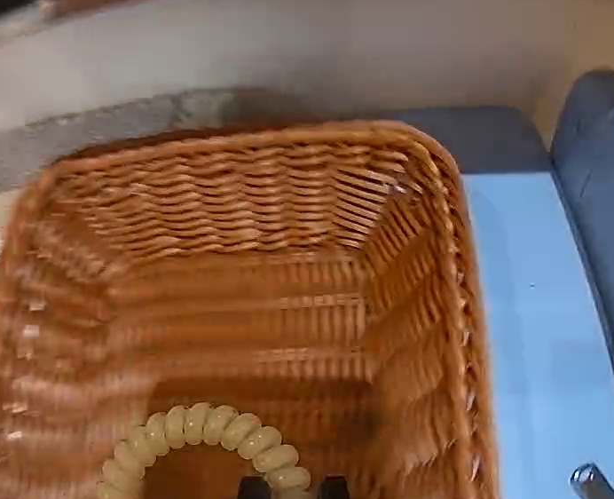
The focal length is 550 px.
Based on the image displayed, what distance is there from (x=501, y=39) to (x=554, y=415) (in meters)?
0.198

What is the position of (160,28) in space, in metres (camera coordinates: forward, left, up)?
(0.264, 0.075, 0.118)

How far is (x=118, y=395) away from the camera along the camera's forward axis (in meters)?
0.227

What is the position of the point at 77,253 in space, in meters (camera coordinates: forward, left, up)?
(0.241, 0.107, 0.001)

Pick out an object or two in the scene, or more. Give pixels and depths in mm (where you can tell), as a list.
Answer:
- cream coil bracelet (168, 454)
- wicker basket (221, 241): 261 mm

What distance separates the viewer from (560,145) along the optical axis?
0.279 metres

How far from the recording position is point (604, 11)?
0.249 metres

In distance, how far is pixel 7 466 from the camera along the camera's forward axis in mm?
174

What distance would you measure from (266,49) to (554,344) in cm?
20.8

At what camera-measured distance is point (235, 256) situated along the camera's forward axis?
26.2 cm

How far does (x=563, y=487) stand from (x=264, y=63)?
0.256 m

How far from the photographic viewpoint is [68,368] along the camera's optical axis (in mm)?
218

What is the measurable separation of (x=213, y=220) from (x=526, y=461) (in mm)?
177

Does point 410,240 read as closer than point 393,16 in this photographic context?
Yes

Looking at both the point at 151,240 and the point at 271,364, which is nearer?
the point at 271,364

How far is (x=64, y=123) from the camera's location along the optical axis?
0.987ft

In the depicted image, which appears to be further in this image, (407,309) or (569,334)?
(569,334)

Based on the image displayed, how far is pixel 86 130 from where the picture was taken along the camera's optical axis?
0.299 metres
